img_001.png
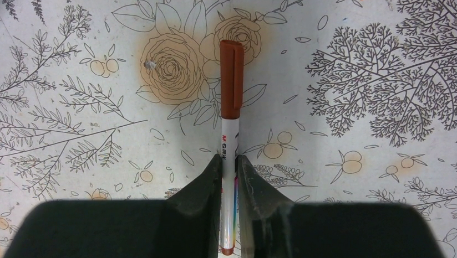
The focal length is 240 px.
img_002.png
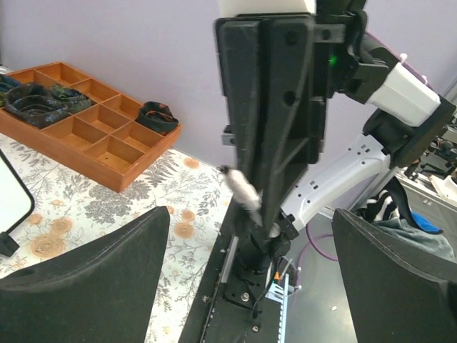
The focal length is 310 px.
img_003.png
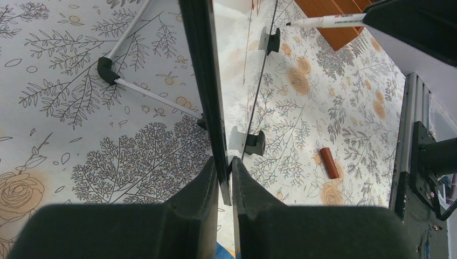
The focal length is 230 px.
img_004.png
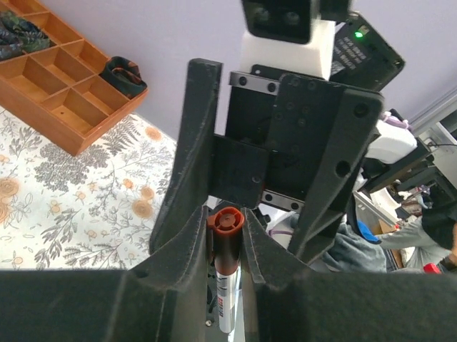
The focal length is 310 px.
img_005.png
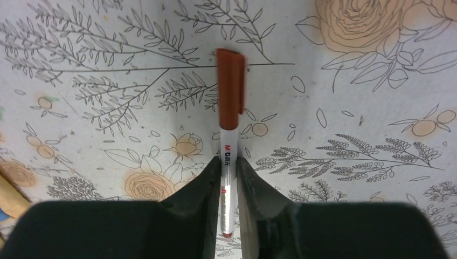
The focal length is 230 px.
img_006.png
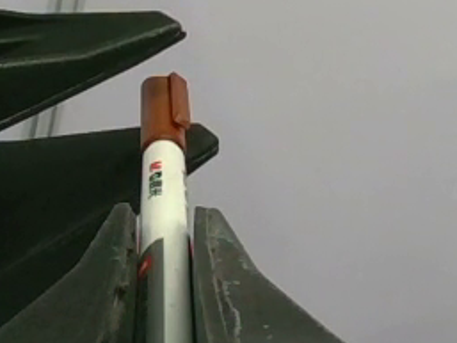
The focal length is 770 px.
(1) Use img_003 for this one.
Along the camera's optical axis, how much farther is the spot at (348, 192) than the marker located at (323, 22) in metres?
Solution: 0.101
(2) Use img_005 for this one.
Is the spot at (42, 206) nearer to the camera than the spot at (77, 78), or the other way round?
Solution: spot at (42, 206)
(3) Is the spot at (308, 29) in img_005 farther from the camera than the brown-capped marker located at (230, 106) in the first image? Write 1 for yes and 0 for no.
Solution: 0
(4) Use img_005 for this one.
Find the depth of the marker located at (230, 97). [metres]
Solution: 0.124
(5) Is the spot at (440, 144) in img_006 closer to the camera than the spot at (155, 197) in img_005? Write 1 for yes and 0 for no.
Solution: 0
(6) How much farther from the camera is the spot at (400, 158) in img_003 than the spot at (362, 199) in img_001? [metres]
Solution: 0.281
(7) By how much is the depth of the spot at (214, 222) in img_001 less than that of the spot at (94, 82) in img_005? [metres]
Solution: 0.043
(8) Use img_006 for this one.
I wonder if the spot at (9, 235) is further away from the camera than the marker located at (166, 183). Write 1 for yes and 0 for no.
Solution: 1
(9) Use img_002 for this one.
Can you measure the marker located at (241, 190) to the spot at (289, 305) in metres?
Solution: 0.474
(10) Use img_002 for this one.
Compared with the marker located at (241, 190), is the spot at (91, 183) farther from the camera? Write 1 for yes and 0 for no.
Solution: 1
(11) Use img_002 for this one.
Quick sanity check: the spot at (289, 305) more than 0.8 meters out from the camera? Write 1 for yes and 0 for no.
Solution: 0
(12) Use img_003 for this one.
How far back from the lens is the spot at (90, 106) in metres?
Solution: 0.188
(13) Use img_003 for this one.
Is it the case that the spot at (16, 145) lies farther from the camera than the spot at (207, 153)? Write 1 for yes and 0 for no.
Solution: 0
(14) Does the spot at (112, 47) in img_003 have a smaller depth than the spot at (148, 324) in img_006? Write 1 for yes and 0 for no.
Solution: 0
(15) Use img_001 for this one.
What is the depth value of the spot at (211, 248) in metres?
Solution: 0.076
